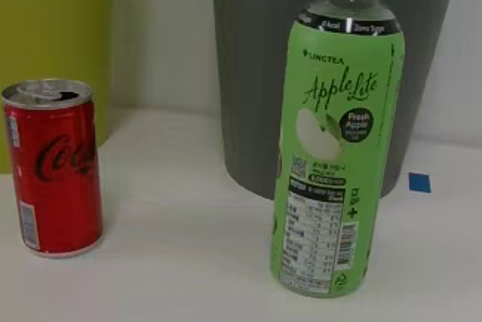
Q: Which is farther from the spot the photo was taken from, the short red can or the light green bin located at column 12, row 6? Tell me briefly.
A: The farther one is the light green bin.
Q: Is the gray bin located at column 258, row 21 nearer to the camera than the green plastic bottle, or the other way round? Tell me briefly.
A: Going with the green plastic bottle.
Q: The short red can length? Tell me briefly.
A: I'd say 11.2 centimetres.
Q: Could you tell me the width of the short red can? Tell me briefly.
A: 5.0 centimetres or so.
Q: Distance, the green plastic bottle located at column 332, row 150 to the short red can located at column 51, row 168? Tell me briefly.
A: The distance is about 16.8 centimetres.
